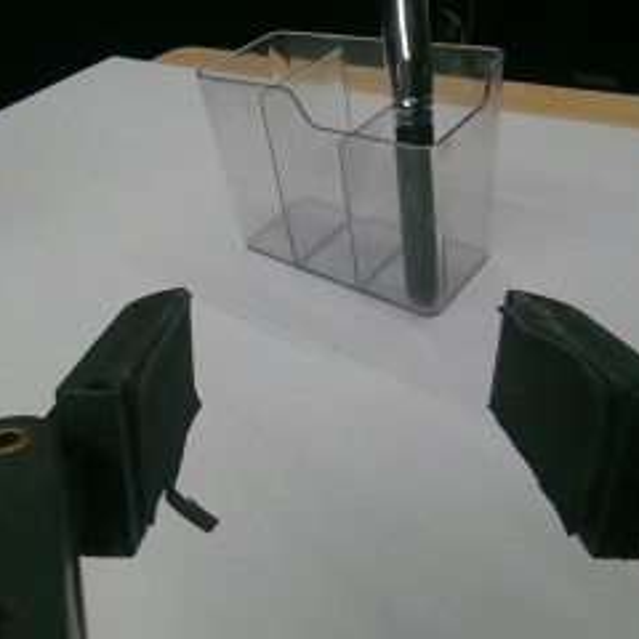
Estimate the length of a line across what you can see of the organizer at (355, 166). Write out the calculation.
Physical span ≈ 13.8 cm
Opposite edges: (341, 35), (419, 312)
Span in pixels = √((419 − 341)² + (312 − 35)²) = 288 px
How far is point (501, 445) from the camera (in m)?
0.21
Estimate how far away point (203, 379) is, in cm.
26.5
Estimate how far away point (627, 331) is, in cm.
24.6
